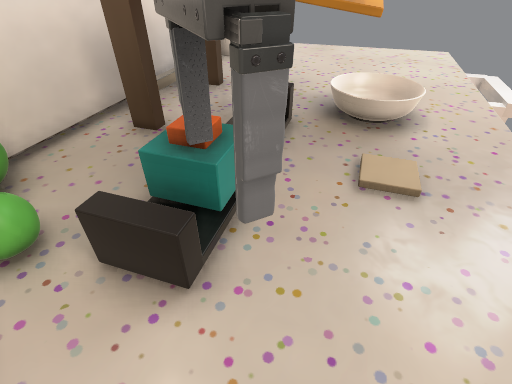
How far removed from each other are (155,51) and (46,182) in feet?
1.437

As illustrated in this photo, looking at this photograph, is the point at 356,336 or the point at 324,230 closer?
the point at 356,336

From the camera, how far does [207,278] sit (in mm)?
279

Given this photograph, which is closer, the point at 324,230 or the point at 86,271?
the point at 86,271

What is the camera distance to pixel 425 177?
1.352ft

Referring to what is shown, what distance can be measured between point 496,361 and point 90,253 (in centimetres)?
36.1

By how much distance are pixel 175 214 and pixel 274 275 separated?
0.358ft

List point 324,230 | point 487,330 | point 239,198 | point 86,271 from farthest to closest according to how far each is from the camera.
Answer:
point 324,230 > point 86,271 > point 487,330 > point 239,198

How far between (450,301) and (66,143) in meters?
0.569

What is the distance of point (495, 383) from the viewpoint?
0.681 ft

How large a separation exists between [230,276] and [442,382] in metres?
0.178

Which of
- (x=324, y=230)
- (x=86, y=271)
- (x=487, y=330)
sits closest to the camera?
(x=487, y=330)

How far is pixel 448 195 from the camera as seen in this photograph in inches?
14.93

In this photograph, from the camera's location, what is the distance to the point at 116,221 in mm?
241

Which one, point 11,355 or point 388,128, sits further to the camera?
point 388,128

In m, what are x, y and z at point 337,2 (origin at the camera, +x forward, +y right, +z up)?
(0.343, 0.094, 0.217)

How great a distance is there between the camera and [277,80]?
0.470 ft

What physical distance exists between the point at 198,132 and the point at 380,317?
226 millimetres

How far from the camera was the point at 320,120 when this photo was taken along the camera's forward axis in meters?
0.569

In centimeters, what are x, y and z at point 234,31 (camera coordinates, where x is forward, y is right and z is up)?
(12.8, -0.9, 6.9)

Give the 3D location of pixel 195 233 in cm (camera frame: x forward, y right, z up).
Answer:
(25.6, -5.2, -3.6)

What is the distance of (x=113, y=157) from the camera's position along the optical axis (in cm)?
46.1

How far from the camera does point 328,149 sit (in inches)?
18.80
